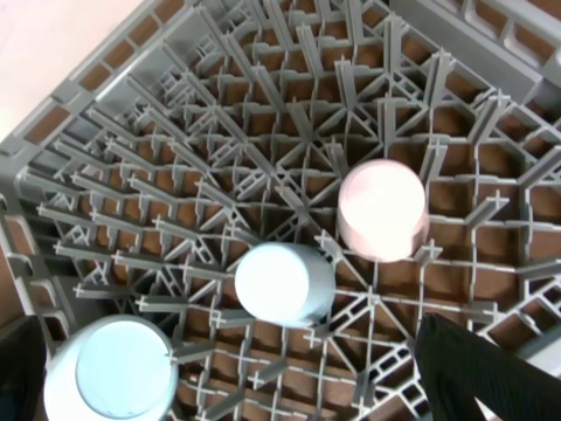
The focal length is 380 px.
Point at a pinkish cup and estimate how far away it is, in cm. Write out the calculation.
Pixel: (383, 215)
Opposite edges: (338, 211), (427, 211)
Span in the image = 427 − 338 = 89 px
Actual span ≈ 5.8 cm
Distance from the camera = focal length × actual span ÷ span in the image = 380 × 5.8 ÷ 89 = 24.8 cm
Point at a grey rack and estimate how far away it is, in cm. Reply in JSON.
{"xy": [443, 85], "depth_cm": 33.0}
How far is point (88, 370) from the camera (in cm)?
31.1
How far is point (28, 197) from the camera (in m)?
0.489
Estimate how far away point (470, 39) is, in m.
0.316
